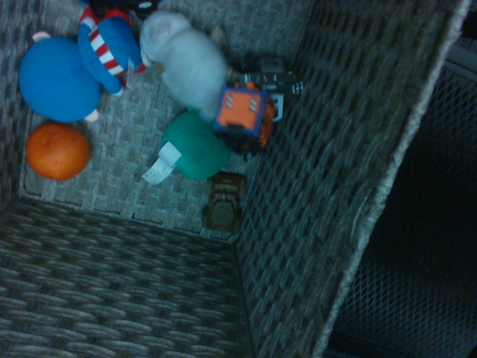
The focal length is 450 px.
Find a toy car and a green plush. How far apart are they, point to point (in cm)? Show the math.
Toy car: at (222, 212), depth ≈ 56.9 cm
Green plush: at (206, 153), depth ≈ 52.5 cm
Gap in the image plane ≈ 7.4 cm
Depth gap = 56.9 - 52.5 = 4.4 cm
Distance = √(gap in the image plane² + depth gap²) = √(7.4² + 4.4²) = 8.6 cm
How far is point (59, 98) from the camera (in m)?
0.478
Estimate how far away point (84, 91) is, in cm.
48.3
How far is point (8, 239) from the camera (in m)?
0.493
